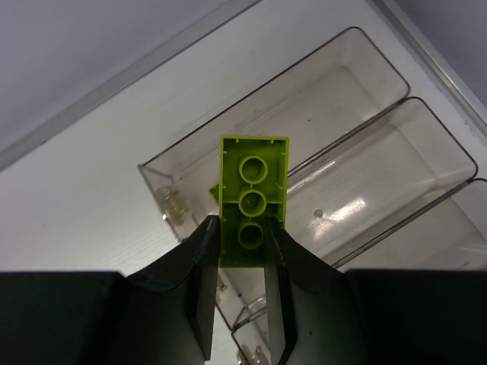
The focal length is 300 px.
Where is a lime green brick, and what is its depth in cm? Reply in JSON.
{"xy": [253, 185], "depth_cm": 14.3}
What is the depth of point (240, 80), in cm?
32.9
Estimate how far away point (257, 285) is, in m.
0.29
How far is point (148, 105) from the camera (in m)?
0.34
